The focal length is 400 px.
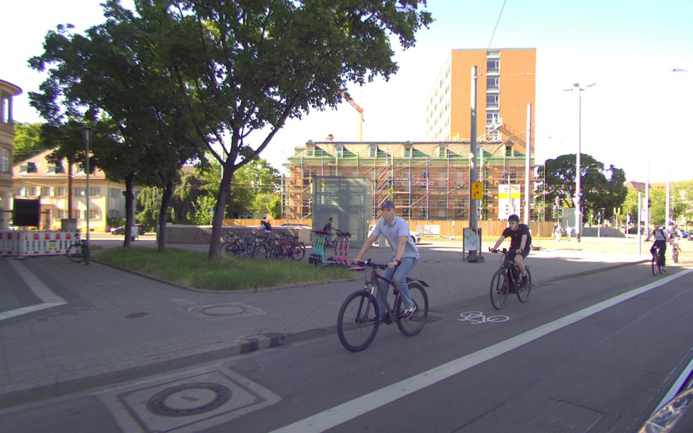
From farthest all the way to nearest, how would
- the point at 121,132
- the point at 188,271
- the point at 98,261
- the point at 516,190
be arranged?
the point at 516,190 > the point at 121,132 > the point at 98,261 > the point at 188,271

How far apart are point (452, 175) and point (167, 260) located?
174 feet

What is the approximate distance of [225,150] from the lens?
1357 cm

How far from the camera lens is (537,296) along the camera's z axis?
877cm

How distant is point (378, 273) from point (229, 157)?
30.3 feet

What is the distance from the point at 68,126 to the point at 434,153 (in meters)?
47.9

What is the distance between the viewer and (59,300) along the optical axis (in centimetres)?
653

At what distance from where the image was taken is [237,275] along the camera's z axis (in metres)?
8.83

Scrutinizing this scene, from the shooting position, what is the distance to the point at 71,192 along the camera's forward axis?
57.4 meters

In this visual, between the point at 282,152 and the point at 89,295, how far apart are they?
54549 millimetres

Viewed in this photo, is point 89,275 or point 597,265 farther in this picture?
point 597,265

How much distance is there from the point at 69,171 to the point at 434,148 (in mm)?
52271

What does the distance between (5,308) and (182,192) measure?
5419cm

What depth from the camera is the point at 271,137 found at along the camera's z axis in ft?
44.5

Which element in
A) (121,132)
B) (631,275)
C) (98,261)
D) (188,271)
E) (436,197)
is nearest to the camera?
(188,271)

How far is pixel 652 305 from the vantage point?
26.1ft

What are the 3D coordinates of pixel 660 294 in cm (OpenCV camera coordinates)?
(698, 167, 921)

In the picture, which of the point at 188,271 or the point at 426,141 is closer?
the point at 188,271

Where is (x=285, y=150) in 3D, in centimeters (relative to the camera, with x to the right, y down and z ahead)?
(-914, -951, 6011)

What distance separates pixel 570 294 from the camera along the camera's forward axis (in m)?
9.08

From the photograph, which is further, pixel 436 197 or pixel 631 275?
pixel 436 197

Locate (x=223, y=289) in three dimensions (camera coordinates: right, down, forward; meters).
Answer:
(-2.50, 1.43, 8.13)

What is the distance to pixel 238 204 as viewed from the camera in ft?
205
